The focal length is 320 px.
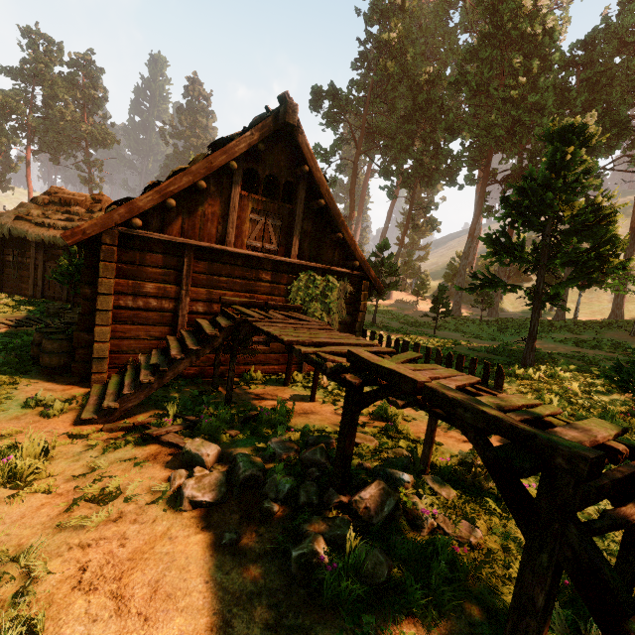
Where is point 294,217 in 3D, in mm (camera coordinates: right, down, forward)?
(-734, -3141, 10000)

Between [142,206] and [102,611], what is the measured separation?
23.9ft

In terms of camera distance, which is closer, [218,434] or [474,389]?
[474,389]

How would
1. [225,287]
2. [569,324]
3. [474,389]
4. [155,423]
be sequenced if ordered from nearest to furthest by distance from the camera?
[474,389] → [155,423] → [225,287] → [569,324]

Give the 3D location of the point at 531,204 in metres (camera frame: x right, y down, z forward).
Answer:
(7.32, -3.86, 10.88)

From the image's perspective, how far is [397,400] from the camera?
106 inches

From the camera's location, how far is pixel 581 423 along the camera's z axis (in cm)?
276

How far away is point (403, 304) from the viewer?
36625 mm

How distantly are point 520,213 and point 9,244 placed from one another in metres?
25.1

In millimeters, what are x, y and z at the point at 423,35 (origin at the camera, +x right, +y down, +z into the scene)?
(14821, -39591, 44531)

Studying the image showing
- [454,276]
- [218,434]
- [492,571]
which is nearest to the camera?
[492,571]

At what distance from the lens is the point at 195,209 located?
27.8 ft

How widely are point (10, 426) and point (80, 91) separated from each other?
255 feet

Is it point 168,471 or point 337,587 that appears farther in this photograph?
point 168,471

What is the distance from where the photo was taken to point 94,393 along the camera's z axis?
6.60 metres

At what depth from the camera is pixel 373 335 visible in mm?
11594

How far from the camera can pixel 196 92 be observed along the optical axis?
71.3 meters

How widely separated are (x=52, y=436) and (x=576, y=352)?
74.0ft

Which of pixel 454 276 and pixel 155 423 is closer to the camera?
pixel 155 423

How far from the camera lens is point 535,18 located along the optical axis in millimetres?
25828

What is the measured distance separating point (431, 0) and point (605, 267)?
6569 centimetres

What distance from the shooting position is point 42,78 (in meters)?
53.1

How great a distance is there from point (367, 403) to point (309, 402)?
4.80m
